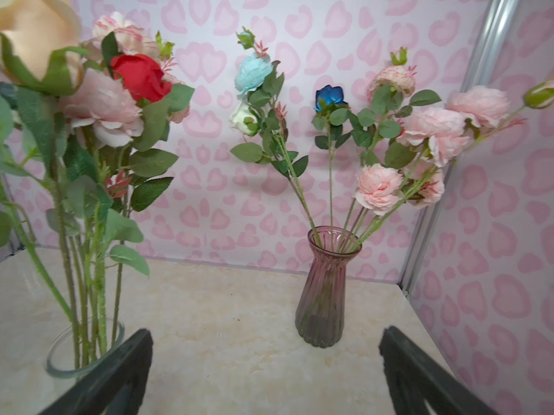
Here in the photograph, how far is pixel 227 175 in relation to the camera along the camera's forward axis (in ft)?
2.038

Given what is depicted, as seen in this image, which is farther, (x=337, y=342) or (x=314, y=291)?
(x=337, y=342)

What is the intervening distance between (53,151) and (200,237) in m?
0.548

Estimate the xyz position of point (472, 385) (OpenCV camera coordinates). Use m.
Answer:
(0.392, 0.335, 0.485)

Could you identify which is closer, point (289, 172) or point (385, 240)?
point (289, 172)

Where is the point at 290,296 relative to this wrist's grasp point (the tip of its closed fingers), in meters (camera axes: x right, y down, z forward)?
(0.039, 0.162, 0.503)

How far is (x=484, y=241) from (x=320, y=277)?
0.345 meters

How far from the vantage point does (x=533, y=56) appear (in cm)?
42.3

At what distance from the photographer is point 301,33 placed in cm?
51.3

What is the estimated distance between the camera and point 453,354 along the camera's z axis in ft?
1.763

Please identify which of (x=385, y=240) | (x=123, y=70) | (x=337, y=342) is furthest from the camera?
(x=385, y=240)

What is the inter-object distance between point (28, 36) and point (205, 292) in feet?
1.770

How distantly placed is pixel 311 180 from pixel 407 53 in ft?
1.069

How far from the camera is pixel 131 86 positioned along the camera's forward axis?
0.220 metres

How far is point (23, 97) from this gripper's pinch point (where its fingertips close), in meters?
0.199

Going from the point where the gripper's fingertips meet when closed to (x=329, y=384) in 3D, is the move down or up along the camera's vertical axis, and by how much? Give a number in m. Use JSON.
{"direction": "down", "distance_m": 0.241}

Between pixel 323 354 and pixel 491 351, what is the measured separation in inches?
12.33

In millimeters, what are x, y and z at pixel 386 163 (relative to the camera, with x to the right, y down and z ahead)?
(196, -74, 431)

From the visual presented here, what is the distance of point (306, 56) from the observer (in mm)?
527

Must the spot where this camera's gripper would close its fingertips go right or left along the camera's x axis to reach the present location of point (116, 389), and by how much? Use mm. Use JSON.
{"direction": "left", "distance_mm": 45}

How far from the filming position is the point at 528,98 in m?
0.289

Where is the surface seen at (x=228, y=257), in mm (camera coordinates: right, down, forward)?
(-151, 144, 705)

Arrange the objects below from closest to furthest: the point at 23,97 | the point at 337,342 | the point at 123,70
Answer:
the point at 23,97 < the point at 123,70 < the point at 337,342

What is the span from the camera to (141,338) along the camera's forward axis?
8.5cm

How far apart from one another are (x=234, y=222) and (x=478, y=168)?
581 millimetres

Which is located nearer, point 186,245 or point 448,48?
point 448,48

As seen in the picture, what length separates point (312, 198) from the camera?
2.092ft
